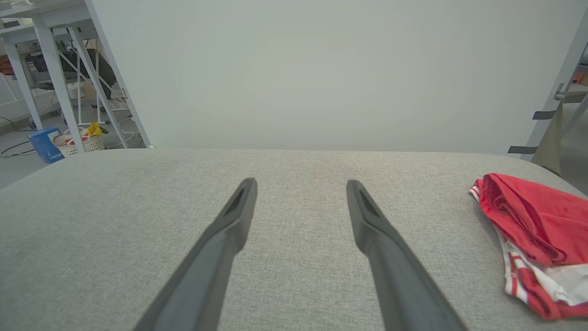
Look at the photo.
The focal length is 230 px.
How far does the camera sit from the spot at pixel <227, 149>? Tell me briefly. Somewhere near 50.5 cm.
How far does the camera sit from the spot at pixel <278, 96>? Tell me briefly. Somewhere near 63.9 cm.
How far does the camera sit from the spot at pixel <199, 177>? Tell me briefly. Somewhere near 38.4 cm.
